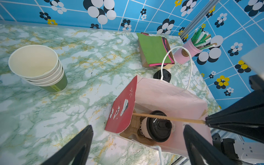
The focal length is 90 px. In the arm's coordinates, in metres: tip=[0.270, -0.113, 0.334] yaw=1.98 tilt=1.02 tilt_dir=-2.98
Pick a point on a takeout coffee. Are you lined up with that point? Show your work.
Takeout coffee: pixel (157, 127)
Spot straight below the gripper: (119, 130)
Offset right in the picture ~ 0.141 m
Offset up in the picture ~ 0.010 m
Picture right, in the arm's axes = (cos(yaw), sin(yaw)) = (cos(1.98), sin(1.98)) = (-0.398, 0.917)
Picture up, in the arm's axes = (-sin(yaw), cos(yaw)) = (-0.917, -0.398)
Move = offset right * picture right + offset up * picture up = 0.141 * (-0.398, 0.917) + 0.010 * (-0.917, -0.398) = (-0.065, 0.125) m
Target = tip + move = (0.270, -0.113) + (-0.065, 0.125) = (0.205, 0.012) m
Distance to move = sqrt((-0.065)**2 + 0.125**2) = 0.141 m
Lined up (within 0.02 m)? 0.141 >= 0.02, so no
